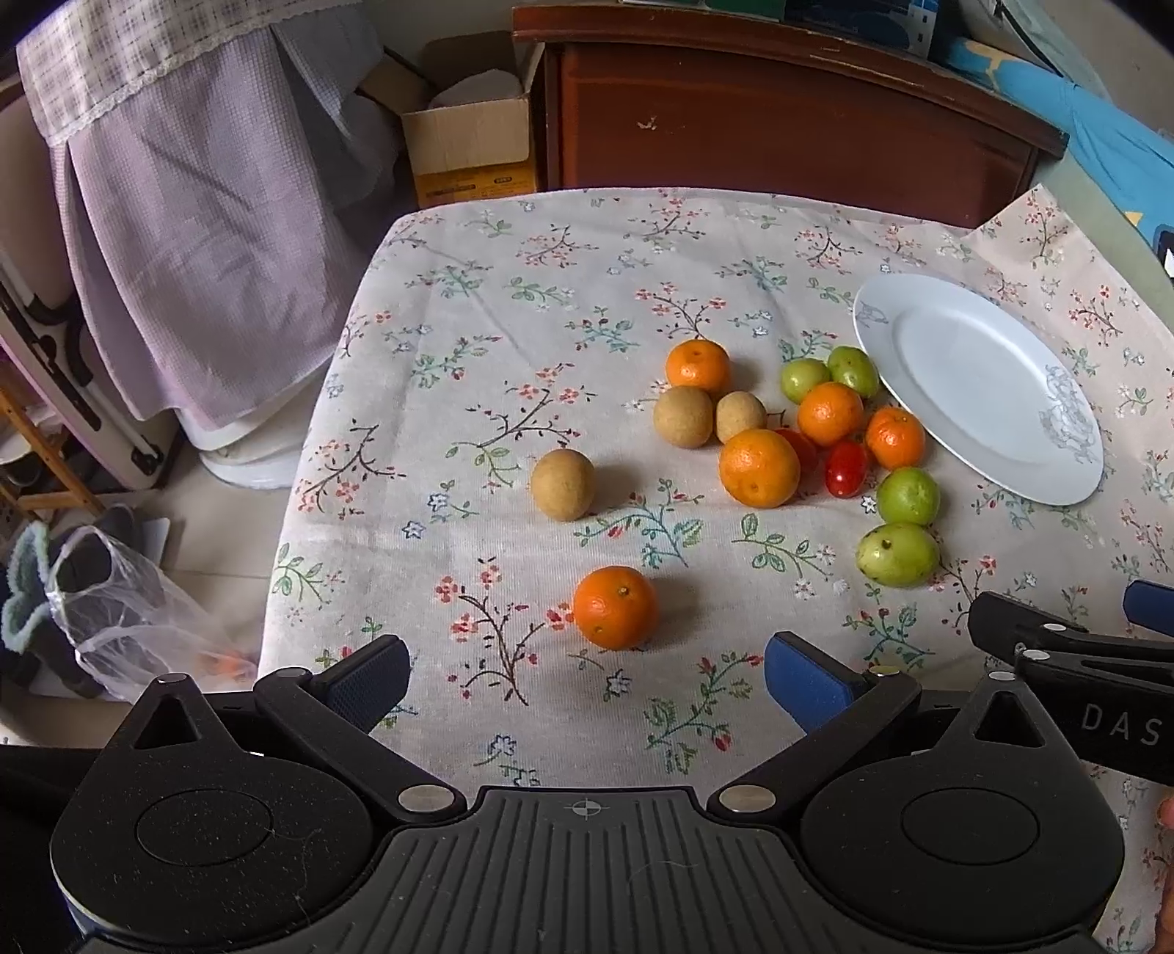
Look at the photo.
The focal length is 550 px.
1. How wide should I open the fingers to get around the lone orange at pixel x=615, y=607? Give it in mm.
29 mm
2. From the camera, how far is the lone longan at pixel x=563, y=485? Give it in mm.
211 mm
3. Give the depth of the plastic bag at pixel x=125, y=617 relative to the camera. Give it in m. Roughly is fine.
0.39 m
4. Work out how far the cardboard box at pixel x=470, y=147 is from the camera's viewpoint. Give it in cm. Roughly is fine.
44 cm
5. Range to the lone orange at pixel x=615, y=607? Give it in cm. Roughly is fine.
18 cm
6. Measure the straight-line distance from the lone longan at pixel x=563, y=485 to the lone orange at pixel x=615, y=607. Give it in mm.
55 mm
